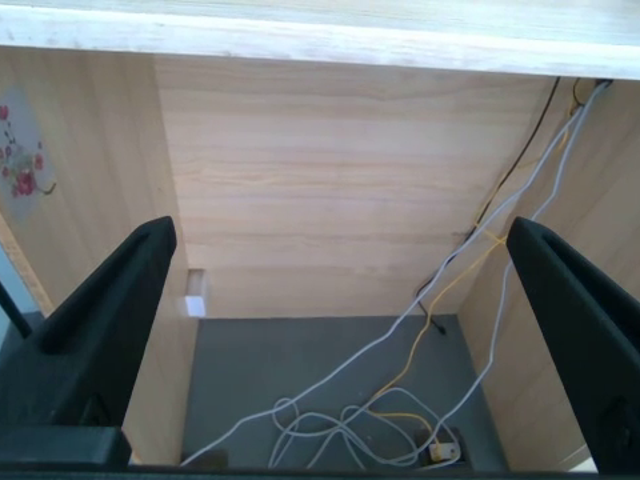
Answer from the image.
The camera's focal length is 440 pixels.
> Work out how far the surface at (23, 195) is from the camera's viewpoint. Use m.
Maybe 0.349 m.
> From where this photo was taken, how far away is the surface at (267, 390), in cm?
108.6 cm, roughly.
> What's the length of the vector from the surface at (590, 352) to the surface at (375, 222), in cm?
Straight line: 90.6 cm.
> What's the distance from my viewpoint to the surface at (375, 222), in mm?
It's about 1000 mm away.
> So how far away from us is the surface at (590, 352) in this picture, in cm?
9.8 cm or so.
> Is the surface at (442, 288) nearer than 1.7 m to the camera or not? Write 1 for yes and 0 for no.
1
